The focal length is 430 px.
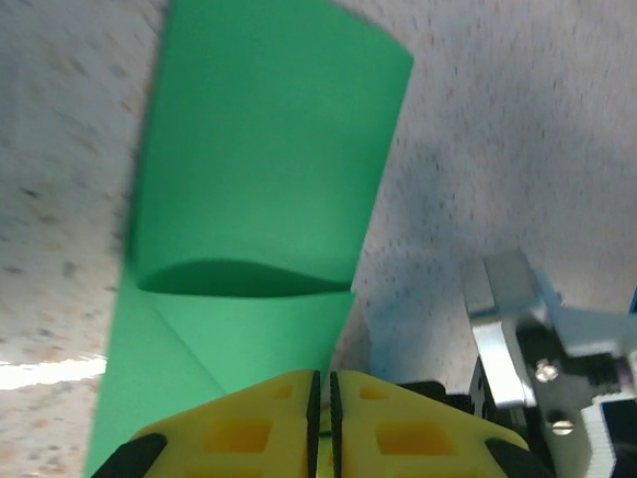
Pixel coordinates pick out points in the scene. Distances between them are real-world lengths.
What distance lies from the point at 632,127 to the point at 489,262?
0.35m

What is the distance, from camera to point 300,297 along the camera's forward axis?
0.17 metres

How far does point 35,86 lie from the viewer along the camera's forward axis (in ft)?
0.33

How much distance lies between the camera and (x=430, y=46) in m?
0.18

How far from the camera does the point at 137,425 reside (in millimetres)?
138

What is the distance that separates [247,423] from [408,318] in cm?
16.4

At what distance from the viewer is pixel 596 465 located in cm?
13.1

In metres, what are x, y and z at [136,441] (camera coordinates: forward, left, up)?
(0.062, 0.026, -0.029)

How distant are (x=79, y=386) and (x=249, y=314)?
5.7cm

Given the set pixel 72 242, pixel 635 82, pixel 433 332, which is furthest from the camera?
pixel 635 82

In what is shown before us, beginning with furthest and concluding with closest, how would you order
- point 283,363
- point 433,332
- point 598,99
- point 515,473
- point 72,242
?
point 598,99, point 433,332, point 283,363, point 72,242, point 515,473

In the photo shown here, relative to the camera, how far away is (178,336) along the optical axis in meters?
0.14

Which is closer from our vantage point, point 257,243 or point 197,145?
point 197,145

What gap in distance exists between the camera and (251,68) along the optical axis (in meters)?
0.13

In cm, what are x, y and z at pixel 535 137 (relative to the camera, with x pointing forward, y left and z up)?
(26.8, -13.8, 6.4)

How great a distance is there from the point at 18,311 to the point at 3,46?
6.3 cm

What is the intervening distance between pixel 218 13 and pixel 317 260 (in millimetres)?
93

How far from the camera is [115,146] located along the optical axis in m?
0.11

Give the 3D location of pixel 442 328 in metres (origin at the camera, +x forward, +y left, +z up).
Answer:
(0.248, -0.072, -0.052)

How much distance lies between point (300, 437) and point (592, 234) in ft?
1.35

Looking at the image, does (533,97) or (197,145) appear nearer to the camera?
(197,145)

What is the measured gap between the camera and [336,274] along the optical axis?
0.18 m

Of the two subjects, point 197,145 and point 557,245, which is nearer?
point 197,145
